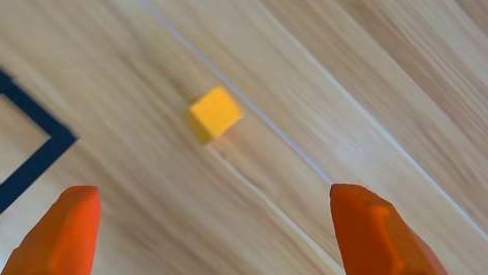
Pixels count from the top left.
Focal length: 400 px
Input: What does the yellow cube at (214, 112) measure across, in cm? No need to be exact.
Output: 5 cm
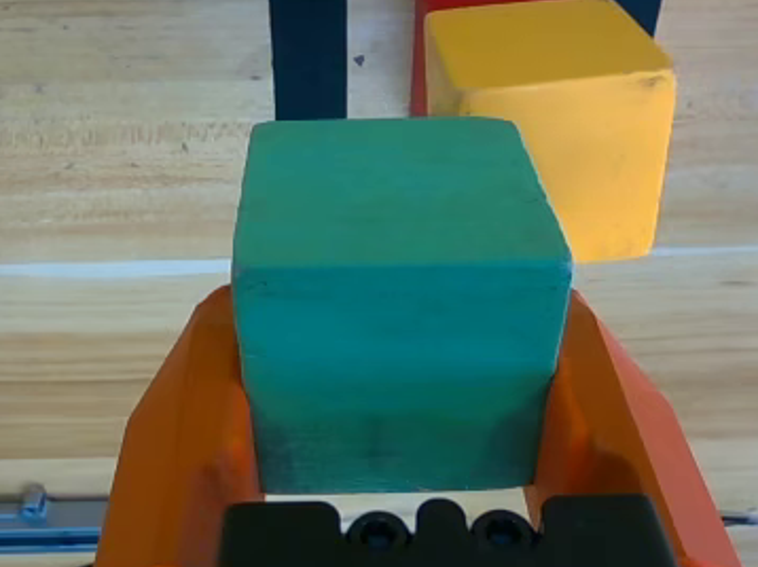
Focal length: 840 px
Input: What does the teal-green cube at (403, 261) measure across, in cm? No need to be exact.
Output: 4 cm
